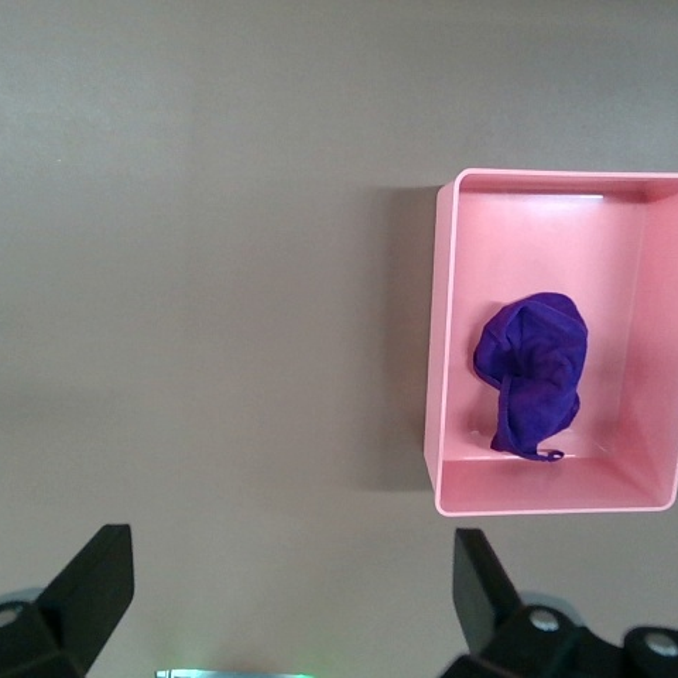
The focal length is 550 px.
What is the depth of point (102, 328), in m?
0.564
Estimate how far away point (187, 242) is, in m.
0.548
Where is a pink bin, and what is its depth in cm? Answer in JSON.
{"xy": [625, 243], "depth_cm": 57.2}
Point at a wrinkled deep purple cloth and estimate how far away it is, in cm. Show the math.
Location: (531, 349)
Endpoints: (518, 453), (536, 293)
Size in pixels = sqrt((536 - 518)^2 + (453 - 293)^2) = 161 px
Actual size: about 16.6 cm
Depth = focal length * actual size / size in pixels = 550 * 16.6 / 161 = 56.7 cm
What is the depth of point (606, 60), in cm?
52.8
